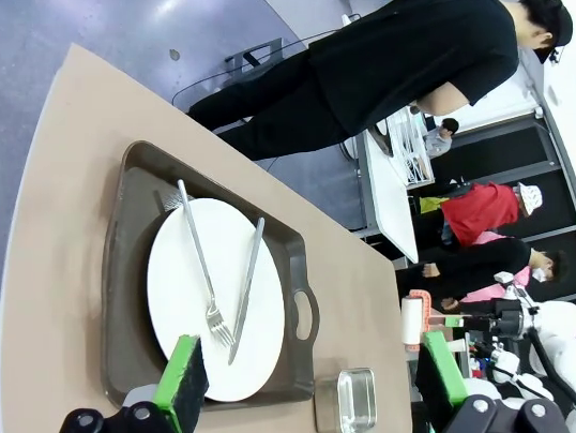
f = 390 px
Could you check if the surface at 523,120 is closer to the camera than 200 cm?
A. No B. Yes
A

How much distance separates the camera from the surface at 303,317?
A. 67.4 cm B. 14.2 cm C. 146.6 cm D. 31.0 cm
A

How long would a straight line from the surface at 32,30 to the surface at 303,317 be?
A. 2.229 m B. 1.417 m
B

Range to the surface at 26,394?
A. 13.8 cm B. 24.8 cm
B

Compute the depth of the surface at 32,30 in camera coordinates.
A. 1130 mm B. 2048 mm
A

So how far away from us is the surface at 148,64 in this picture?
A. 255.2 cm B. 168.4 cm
B

